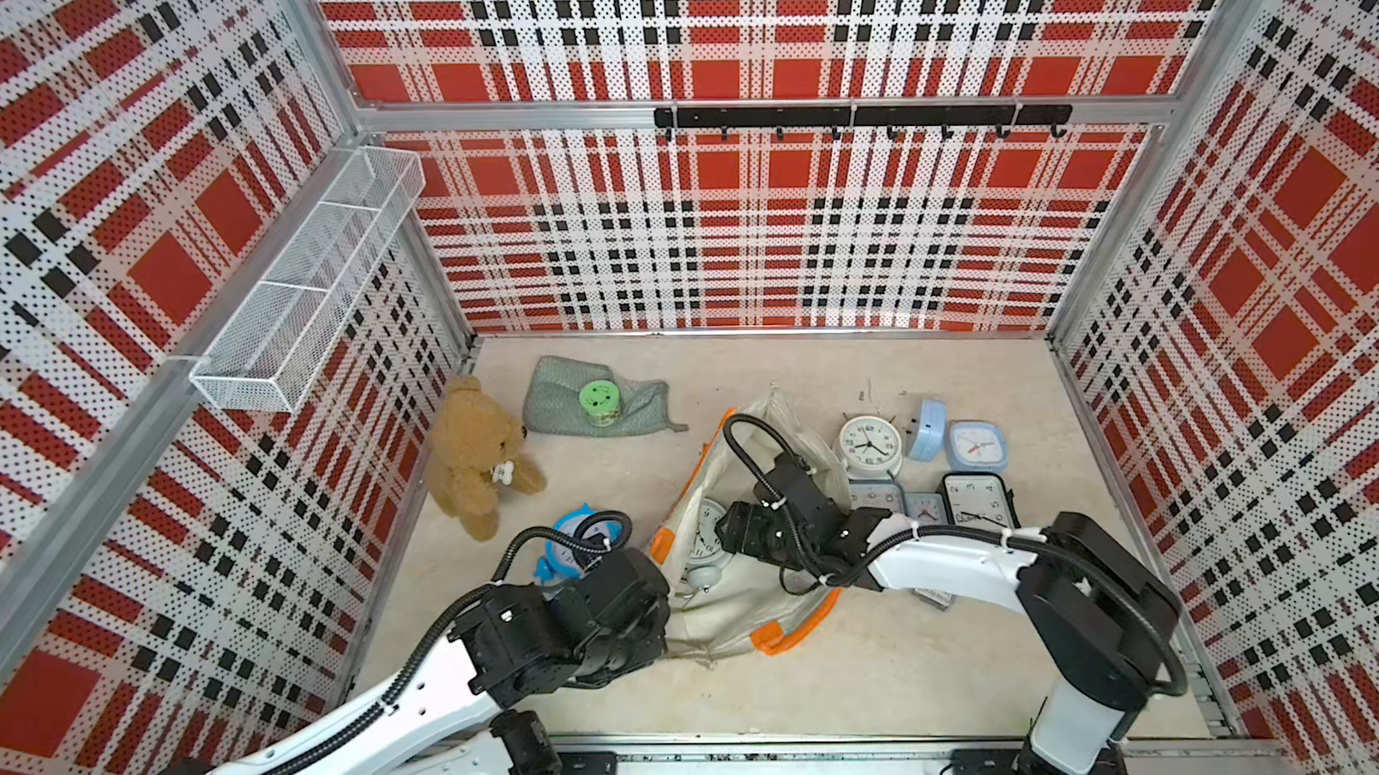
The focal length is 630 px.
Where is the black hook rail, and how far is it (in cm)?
(1004, 117), 89.5 cm
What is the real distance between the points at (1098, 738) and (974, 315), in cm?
84.6
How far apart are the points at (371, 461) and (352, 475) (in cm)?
4.9
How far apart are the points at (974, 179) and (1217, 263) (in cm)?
36.0
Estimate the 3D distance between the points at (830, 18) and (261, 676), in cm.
107.9
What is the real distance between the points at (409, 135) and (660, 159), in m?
0.378
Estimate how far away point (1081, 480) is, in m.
1.030
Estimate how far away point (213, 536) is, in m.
0.678
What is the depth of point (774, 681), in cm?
83.6
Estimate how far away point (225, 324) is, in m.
0.654
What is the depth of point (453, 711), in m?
0.456
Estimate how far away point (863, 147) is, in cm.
97.8
